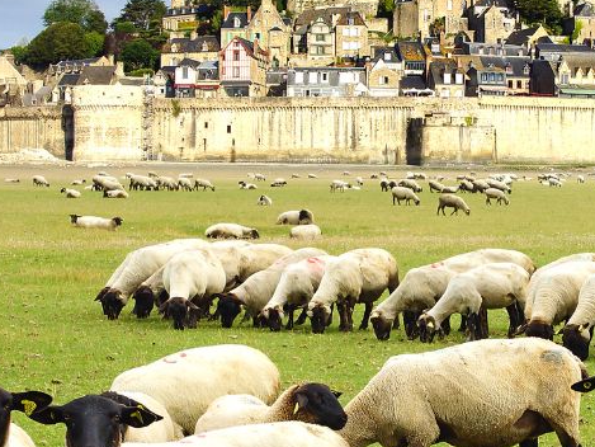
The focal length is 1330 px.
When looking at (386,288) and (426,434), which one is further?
(386,288)

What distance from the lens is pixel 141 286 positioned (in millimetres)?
21465

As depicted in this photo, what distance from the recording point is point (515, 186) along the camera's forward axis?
7600cm

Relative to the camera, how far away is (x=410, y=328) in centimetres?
1897

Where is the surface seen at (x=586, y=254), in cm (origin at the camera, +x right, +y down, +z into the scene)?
(433, 48, 1967)

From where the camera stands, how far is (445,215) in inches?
1771

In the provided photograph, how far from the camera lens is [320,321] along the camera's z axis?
20133mm

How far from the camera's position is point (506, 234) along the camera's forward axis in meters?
35.7

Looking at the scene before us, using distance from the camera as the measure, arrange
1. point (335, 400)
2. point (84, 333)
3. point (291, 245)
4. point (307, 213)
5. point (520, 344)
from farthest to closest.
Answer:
point (307, 213) → point (291, 245) → point (84, 333) → point (520, 344) → point (335, 400)

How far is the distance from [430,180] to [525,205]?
17.7 metres

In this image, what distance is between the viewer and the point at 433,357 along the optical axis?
10809 mm

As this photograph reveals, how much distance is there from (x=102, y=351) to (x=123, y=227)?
21.8m

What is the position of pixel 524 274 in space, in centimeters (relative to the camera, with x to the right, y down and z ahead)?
(334, 77, 1944)

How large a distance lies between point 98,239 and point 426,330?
1820 centimetres

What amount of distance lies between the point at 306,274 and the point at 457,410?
10388mm

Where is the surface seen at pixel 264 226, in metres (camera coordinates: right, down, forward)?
(-0.93, 0.08, 39.00)

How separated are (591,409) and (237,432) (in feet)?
23.2

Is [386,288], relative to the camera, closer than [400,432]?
No

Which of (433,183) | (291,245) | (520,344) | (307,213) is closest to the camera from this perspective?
(520,344)

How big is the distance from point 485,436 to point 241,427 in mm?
2779

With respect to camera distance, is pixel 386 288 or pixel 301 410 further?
pixel 386 288

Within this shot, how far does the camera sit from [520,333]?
1753cm

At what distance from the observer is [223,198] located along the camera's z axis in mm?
57086
